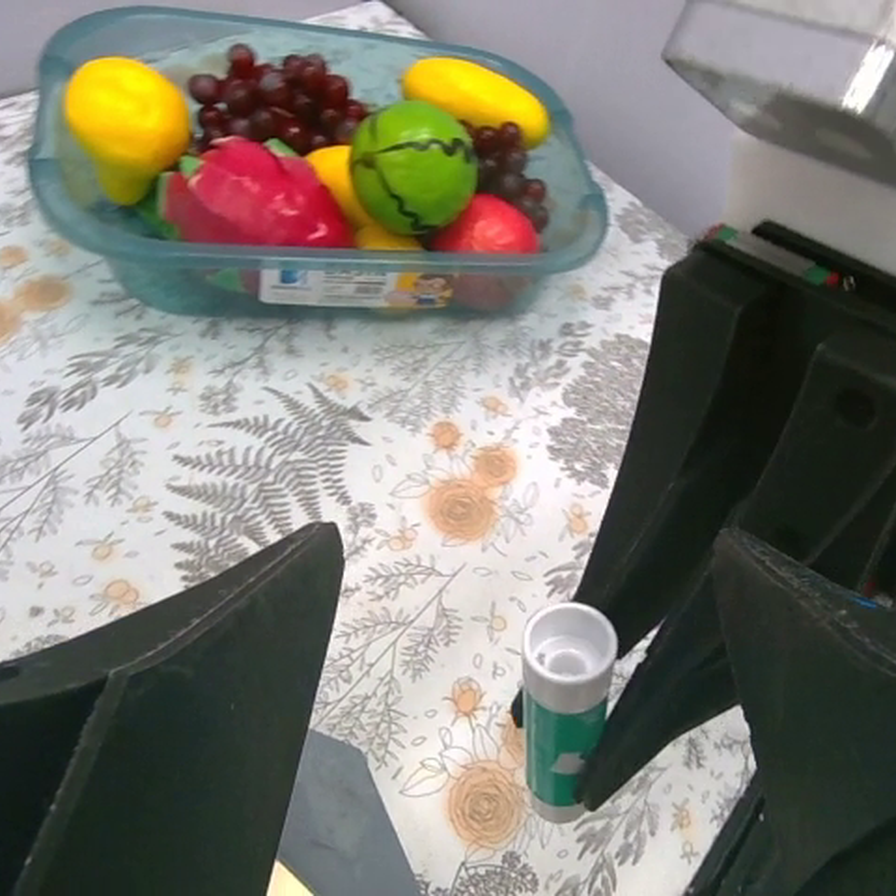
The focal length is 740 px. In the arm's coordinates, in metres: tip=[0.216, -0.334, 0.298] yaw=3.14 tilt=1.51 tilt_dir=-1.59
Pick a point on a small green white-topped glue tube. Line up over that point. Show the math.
Small green white-topped glue tube: pixel (570, 643)
Where the gripper would land: (371, 793)
Gap right in the image ≈ 0.014 m
Gap up in the image ≈ -0.015 m (measured in the arm's xy plane; from this camera angle, the point appears above the landing spot)
Image right, in the arm's axes = (cos(yaw), sin(yaw)) = (cos(3.14), sin(3.14)) = (-1.000, 0.002)
Image up, in the arm's axes = (-sin(yaw), cos(yaw)) = (-0.002, -1.000)
Move = gap right × image right + gap up × image up = 0.014 × (-1.000, 0.002) + (-0.015) × (-0.002, -1.000) = (-0.014, 0.015) m
New position = tip + move = (0.216, -0.334) + (-0.014, 0.015) = (0.202, -0.319) m
Length of the move = √((-0.014)² + 0.015²) = 0.021 m
Lined up already (within 0.02 m)? 0.021 ≥ 0.02, so no
